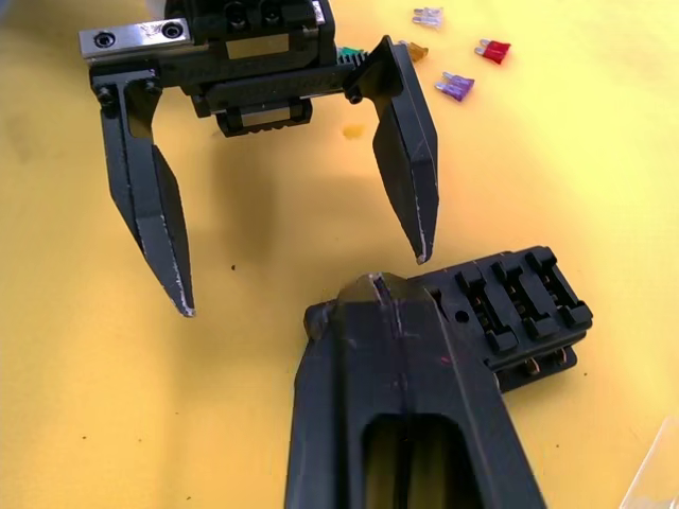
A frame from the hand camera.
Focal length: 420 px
Input: Depth reading at pixel (317, 70) in millimeters?
Output: 143
Input: is the camera less than 300 millimetres away from pixel (264, 164)
(yes/no)
Output: yes
Input: Which one is less deep in the scene, pixel (18, 332) or pixel (406, 28)?
Output: pixel (18, 332)
Input: What's farther from the viewpoint: pixel (127, 170) or pixel (617, 441)?
Output: pixel (617, 441)
Input: Please report the distance between the lens and pixel (240, 70). (Unit: millimeters)
Output: 135
Input: Could you tell me how far apart pixel (264, 164) and pixel (617, 441) really are in millimeters?
Output: 179
Input: Pixel (18, 332) is how far from pixel (127, 170) in millimeters?
Output: 76
